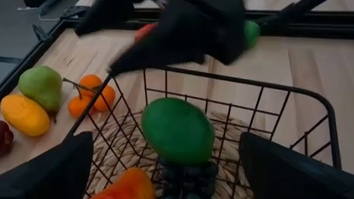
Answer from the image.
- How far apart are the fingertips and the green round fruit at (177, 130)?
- 4.6 in
